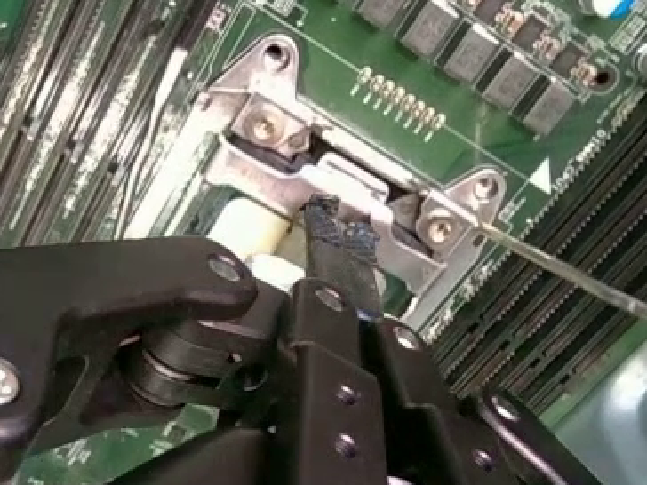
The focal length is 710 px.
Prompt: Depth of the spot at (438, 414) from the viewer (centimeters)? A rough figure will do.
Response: Looking through the camera, the spot at (438, 414) is about 10 centimeters away.

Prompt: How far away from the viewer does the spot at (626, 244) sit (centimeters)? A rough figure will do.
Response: The spot at (626, 244) appears at a camera distance of 17 centimeters.

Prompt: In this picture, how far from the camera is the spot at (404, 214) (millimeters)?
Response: From the viewpoint of this photo, the spot at (404, 214) is 165 millimeters away.

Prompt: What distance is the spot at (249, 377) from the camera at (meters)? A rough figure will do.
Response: The spot at (249, 377) lies at roughly 0.11 meters from the camera.

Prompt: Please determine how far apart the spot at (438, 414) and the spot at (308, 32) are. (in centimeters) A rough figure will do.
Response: The Euclidean distance from the spot at (438, 414) to the spot at (308, 32) measures 9 centimeters.

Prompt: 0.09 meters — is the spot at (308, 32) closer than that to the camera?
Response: no

